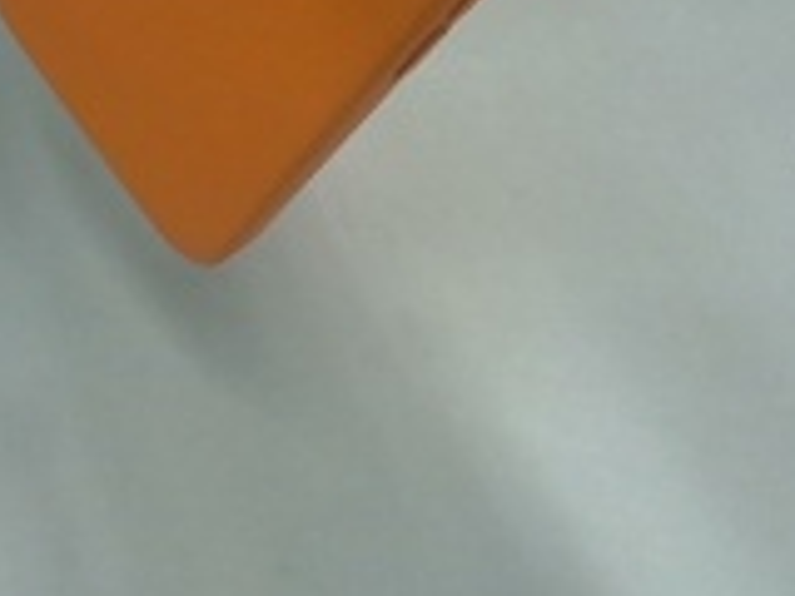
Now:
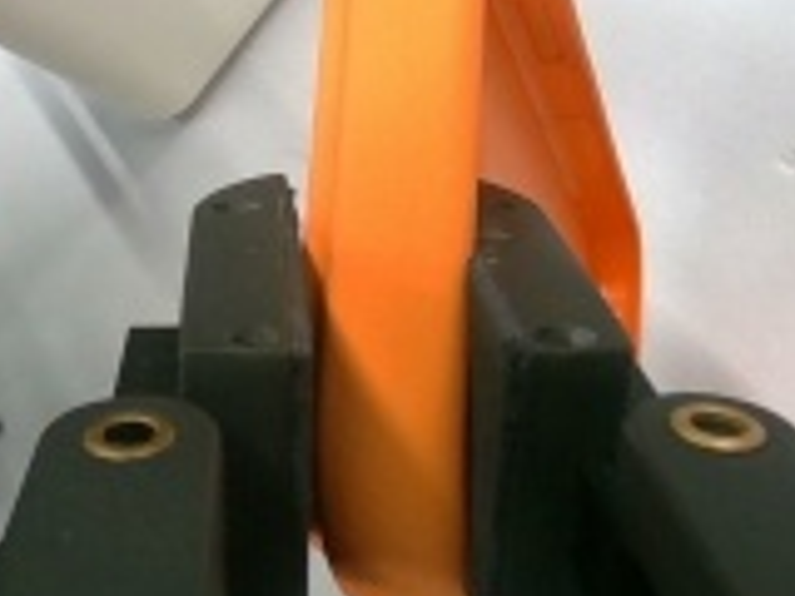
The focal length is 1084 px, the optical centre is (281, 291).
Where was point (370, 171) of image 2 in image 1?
moved
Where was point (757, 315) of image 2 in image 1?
[740, 272]
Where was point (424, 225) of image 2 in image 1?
moved
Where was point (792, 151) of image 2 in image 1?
out of view
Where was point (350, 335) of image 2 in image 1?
moved
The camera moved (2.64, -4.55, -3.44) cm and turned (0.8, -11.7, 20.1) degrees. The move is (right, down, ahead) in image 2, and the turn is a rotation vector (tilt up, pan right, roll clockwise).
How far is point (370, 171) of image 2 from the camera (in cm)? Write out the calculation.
In image 1: it moved, so can't triangulate
Depth ≈ 7.8 cm
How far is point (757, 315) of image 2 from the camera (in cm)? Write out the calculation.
In image 1: (740, 272)
Lens distortion: small
Corrected for the turn = (740, 272) rotated by (-0.8, 11.7, -20.1) degrees = (987, 70)
Shift in y = 70 - 315 = -245 px
Pixels from centre = 70 - 291 = -221 px
Depth = (focal length × move down - pixels from centre × move ahead) / shift = (1084 × (-4.55) - (-221) × (-3.44)) / (-245) = (-4932.2 - 760.24) / (-245) = -5692.44 / (-245) = 23.2 cm
